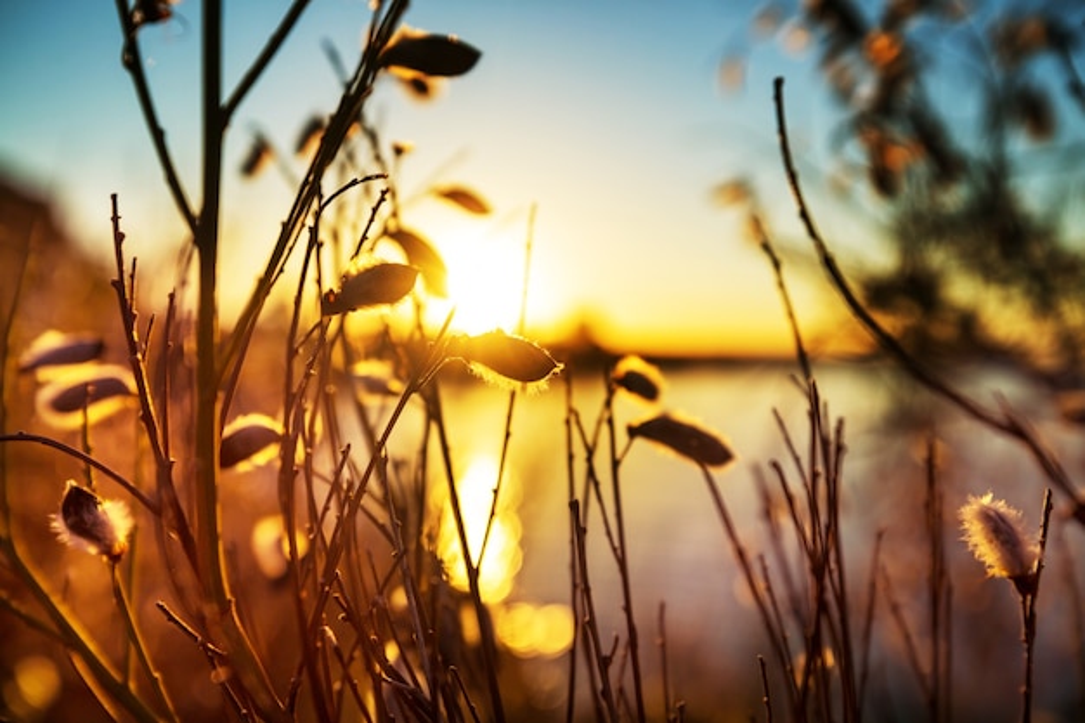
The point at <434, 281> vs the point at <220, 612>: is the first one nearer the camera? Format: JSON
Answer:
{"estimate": false}
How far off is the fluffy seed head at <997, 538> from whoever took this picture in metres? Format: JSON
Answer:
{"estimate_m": 0.534}
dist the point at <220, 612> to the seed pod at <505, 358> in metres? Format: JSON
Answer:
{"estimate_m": 0.141}
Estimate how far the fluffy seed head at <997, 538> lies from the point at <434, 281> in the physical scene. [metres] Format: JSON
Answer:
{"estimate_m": 0.259}
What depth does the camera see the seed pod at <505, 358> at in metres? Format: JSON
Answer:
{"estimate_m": 0.550}
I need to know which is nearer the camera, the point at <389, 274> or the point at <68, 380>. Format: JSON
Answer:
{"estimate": "point at <389, 274>"}
